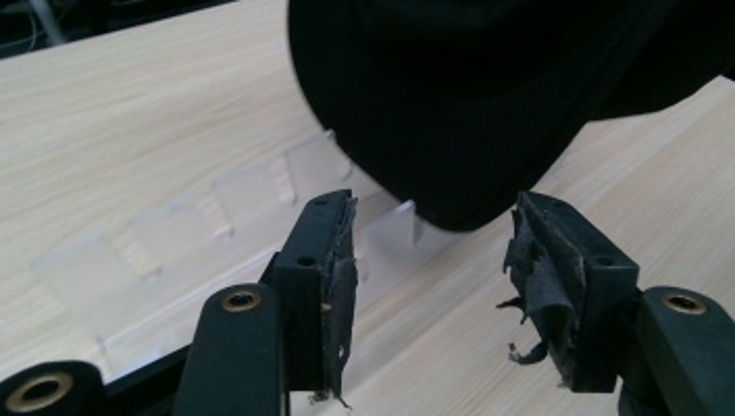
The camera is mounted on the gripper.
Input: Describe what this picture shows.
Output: A black two-fingered gripper with worn, peeling pads is open in front of a black cap-like item and a clear plastic rack-like piece on a light wood-grain table.
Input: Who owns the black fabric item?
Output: The photo doesn't show who owns it, so I can't tell.
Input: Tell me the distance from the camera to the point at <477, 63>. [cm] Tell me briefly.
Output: Looks like 17 centimeters.
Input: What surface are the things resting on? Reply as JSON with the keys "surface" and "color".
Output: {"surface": "wood-grain tabletop", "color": "light beige"}
